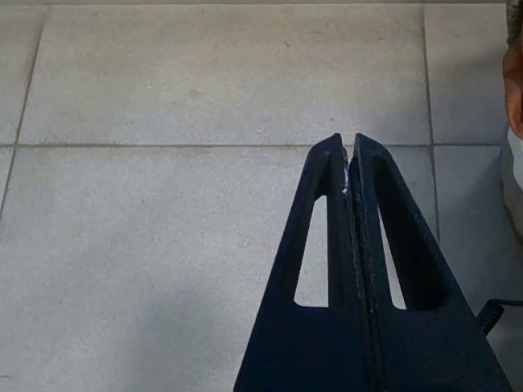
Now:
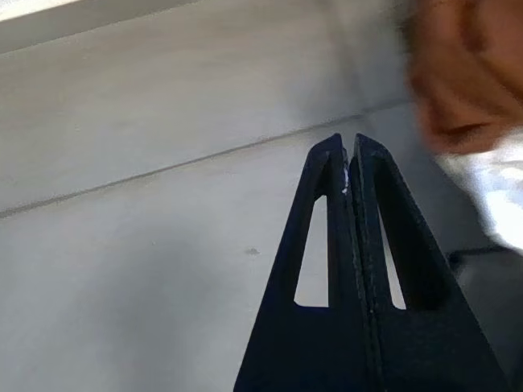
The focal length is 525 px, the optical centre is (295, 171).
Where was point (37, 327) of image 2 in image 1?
[50, 261]
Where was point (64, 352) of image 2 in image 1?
[68, 293]
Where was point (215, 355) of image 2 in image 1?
[215, 342]
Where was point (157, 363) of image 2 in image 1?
[154, 332]
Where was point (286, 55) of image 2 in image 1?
[369, 72]
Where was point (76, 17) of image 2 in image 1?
out of view
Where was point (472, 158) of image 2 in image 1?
out of view
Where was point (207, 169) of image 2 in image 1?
[263, 157]
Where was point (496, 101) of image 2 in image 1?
out of view
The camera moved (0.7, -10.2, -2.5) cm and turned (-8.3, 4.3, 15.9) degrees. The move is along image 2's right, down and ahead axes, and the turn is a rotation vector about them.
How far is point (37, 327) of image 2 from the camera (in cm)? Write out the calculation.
Match in image 1: (50, 261)
Lens distortion: small
Corrected for the turn = (50, 261) rotated by (8.3, -4.3, -15.9) degrees = (32, 256)
Disparity in y = 256 - 327 = -71 px
Pixels from centre = 256 - 171 = 85 px
Depth = (focal length * move down - pixels from centre * move ahead) / disparity = (525 * (-10.2) - 85 * (-2.5)) / (-71) = (-5355 - (-212.5)) / (-71) = -5142.5 / (-71) = 72.4 cm
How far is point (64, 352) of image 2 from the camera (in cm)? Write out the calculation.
Match in image 1: (68, 293)
Lens distortion: small
Corrected for the turn = (68, 293) rotated by (8.3, -4.3, -15.9) degrees = (60, 281)
Disparity in y = 281 - 352 = -71 px
Pixels from centre = 281 - 171 = 110 px
Depth = (focal length * move down - pixels from centre * move ahead) / disparity = (525 * (-10.2) - 110 * (-2.5)) / (-71) = (-5355 - (-275)) / (-71) = -5080 / (-71) = 71.5 cm
